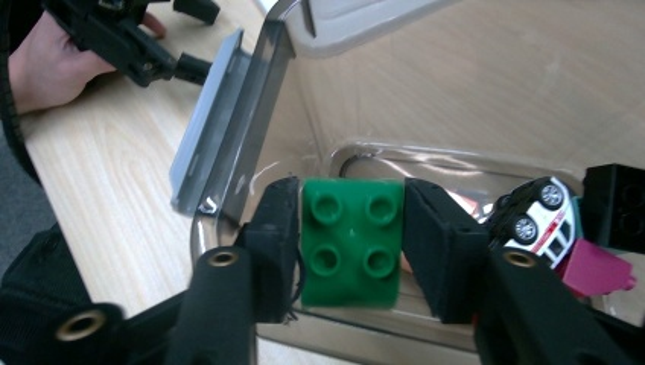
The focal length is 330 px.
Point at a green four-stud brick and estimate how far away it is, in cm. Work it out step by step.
Position in the image: (350, 263)
Edges: (349, 306), (353, 180)
Size in pixels = √((353 - 349)² + (306 - 180)²) = 126 px
True size ≈ 3.9 cm
Distance = focal length × true size / size in pixels = 330 × 3.9 / 126 = 10.2 cm
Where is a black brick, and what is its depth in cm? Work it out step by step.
Position in the image: (616, 206)
Edges: (612, 165), (612, 247)
Size in pixels = 247 - 165 = 82 px
True size ≈ 4.6 cm
Distance = focal length × true size / size in pixels = 330 × 4.6 / 82 = 18.5 cm
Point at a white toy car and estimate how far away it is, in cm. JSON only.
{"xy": [536, 218], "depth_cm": 18.5}
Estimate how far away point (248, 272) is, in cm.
6.8
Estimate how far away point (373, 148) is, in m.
0.266
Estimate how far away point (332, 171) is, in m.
0.260
